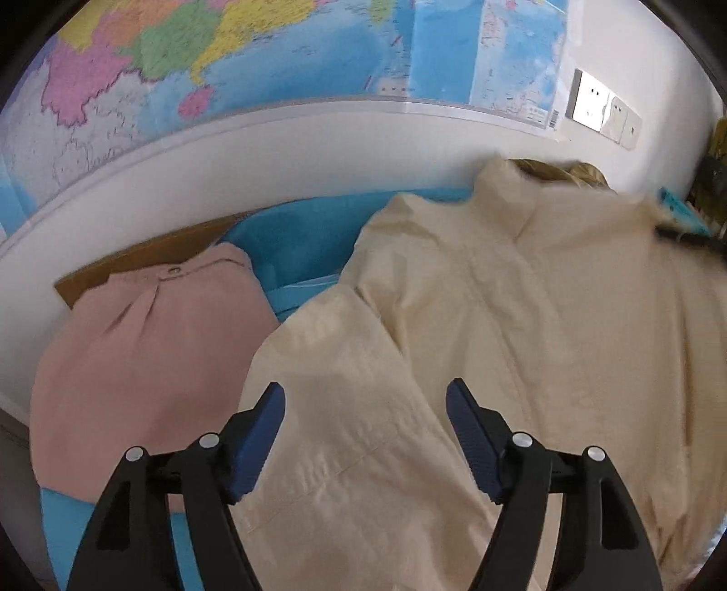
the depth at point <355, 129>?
About 23.0 centimetres

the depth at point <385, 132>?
About 24.1 centimetres

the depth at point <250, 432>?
About 7.9 centimetres

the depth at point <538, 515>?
About 4.2 centimetres

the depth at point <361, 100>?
About 20.7 centimetres

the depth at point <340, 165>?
About 25.4 centimetres

